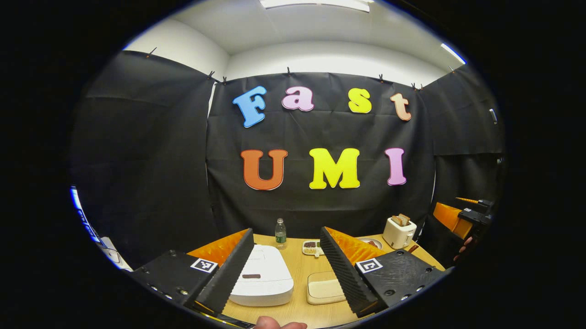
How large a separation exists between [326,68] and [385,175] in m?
1.193

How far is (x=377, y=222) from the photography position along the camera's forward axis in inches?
32.14

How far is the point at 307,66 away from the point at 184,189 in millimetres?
1579

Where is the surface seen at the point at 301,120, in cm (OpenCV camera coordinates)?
(5.9, -33.5, 91.6)

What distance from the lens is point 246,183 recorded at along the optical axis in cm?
92.7

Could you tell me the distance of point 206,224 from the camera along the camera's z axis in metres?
0.830

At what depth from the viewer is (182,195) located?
0.691 metres

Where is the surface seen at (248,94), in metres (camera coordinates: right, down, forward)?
(-0.319, -0.594, 0.917)

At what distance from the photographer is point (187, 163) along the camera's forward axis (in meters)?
0.749

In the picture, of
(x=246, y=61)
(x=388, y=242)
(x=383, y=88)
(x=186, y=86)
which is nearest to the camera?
(x=388, y=242)

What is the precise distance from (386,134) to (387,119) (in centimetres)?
12.4

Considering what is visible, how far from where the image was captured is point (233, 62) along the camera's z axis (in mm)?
1357

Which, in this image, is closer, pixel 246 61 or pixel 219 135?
pixel 219 135

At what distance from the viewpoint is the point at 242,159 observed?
3.065ft

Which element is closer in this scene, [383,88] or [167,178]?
[167,178]

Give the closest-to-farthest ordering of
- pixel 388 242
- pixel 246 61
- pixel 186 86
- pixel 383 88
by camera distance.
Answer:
pixel 388 242 → pixel 186 86 → pixel 383 88 → pixel 246 61

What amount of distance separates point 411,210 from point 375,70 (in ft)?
4.775

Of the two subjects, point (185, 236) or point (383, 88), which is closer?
point (185, 236)

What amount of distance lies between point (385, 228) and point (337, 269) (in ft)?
2.780

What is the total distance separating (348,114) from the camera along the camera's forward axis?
862mm

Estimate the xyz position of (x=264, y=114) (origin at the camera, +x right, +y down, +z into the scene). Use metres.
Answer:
(-0.184, -0.400, 0.925)

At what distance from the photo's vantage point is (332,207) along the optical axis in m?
0.886

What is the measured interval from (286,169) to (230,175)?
38.6cm
